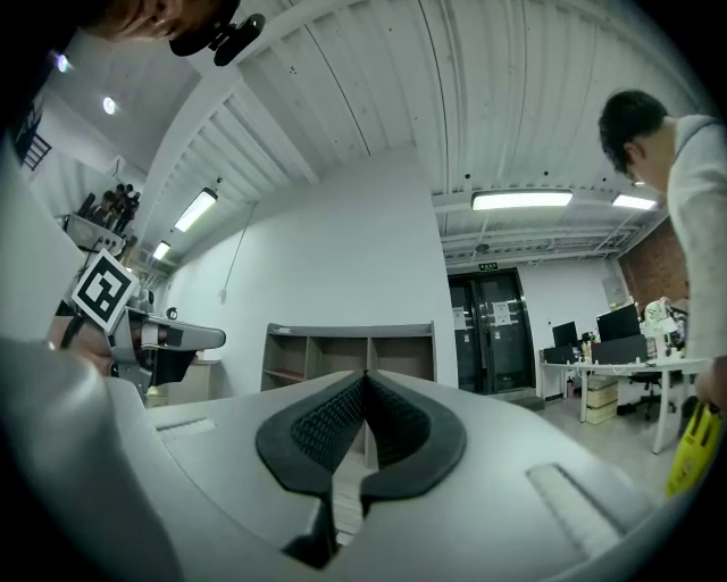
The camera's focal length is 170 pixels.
How far is it from the point at x=260, y=304 over to the point at x=508, y=374, in cm? Number only.
395.5
How far into the scene is the point at x=391, y=360, counting from the camera, in cm? Number only.
73.1
how far away is the point at x=391, y=360 from the point at x=402, y=302
I need it in cm. Number only.
27.5
what's the real distance the point at x=224, y=395 to the point at x=277, y=271
I need it in cm. Number only.
111.7
depth of the point at x=277, y=271
I need it in cm. Number only.
121.5
